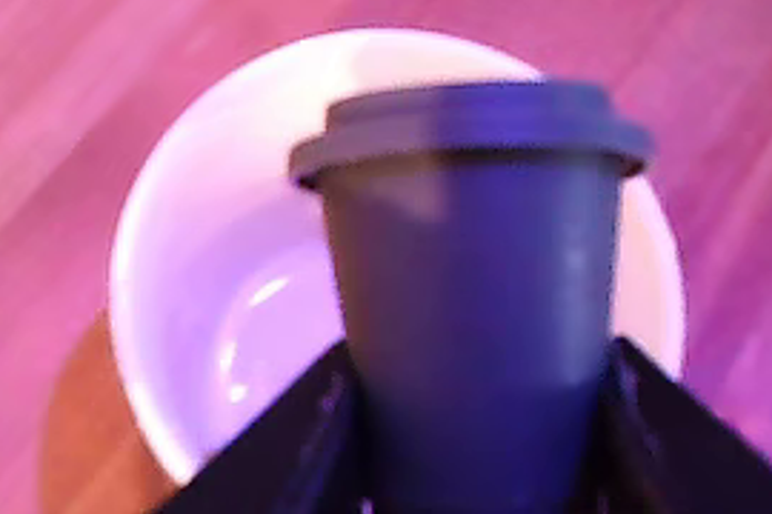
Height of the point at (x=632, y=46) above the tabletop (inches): 0.0
